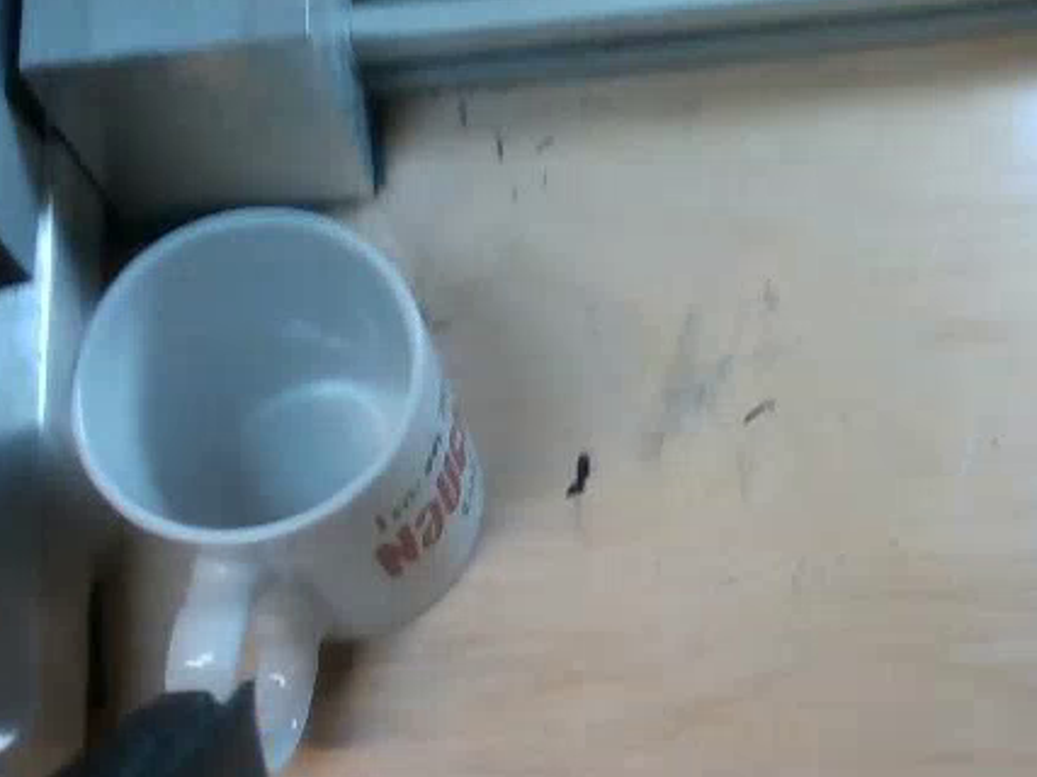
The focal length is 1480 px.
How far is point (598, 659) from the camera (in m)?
0.41
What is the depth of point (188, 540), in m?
0.33
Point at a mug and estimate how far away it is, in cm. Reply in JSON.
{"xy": [263, 409], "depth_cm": 41.9}
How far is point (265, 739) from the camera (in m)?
0.37
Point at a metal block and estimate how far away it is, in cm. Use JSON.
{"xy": [190, 10], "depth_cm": 39.6}
